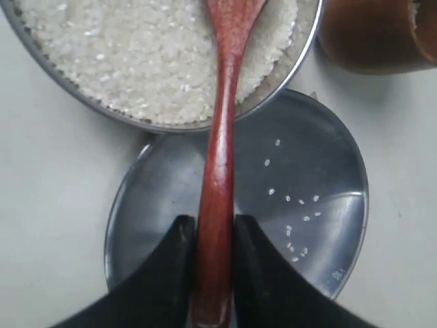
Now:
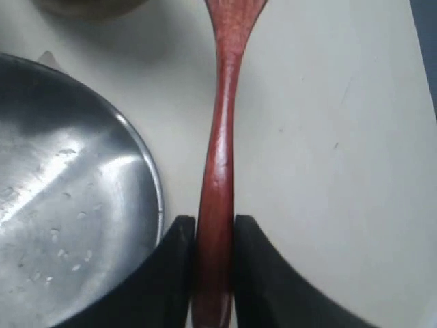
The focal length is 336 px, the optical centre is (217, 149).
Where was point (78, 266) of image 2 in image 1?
[297, 258]
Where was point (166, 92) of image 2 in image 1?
[377, 130]
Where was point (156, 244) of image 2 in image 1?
[354, 254]
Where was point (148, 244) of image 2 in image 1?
[347, 253]
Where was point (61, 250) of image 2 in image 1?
[290, 243]
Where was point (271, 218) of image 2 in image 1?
[427, 252]
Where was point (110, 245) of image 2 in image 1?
[320, 247]
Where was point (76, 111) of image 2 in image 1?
[328, 139]
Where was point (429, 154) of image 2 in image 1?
out of view
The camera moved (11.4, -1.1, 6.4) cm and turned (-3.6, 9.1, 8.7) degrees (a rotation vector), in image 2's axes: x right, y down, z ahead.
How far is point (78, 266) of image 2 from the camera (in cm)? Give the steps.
Match in image 1: (297, 258)
Lens distortion: small
With the camera's turn undone = (297, 258) rotated by (3.6, -9.1, -8.7) degrees = (255, 224)
Parallax in x = 255 - 78 = 177 px
Pixels from centre = 255 - 217 = 38 px
Depth = (focal length × move right - pixels from centre × move ahead) / parallax = (336 × 11.4 - 38 × 6.4) / 177 = (3830.4 - 243.2) / 177 = 3587.2 / 177 = 20.3 cm
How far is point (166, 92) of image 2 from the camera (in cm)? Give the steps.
Match in image 1: (377, 130)
Lens distortion: small
With the camera's turn undone = (377, 130) rotated by (3.6, -9.1, -8.7) degrees = (311, 92)
Parallax in x = 311 - 166 = 145 px
Pixels from centre = 311 - 217 = 94 px
Depth = (focal length × move right - pixels from centre × move ahead) / parallax = (336 × 11.4 - 94 × 6.4) / 145 = (3830.4 - 601.6) / 145 = 3228.8 / 145 = 22.3 cm
